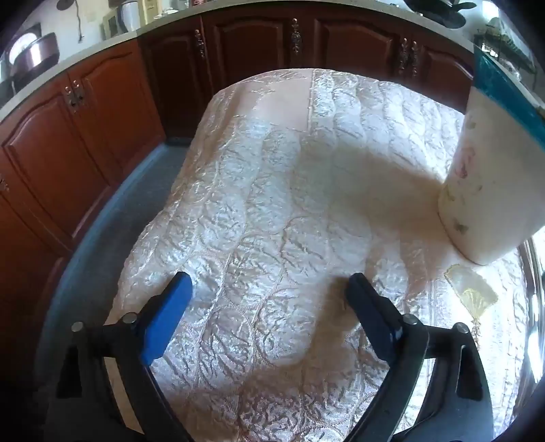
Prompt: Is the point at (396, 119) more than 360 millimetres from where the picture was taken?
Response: nope

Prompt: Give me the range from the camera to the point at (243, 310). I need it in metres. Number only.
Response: 0.099

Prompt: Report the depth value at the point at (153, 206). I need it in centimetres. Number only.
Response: 84.7

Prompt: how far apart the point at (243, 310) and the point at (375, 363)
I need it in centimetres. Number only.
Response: 7.4

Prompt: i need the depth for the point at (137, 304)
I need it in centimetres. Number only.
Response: 9.7

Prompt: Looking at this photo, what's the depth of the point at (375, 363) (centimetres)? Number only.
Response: 7.6

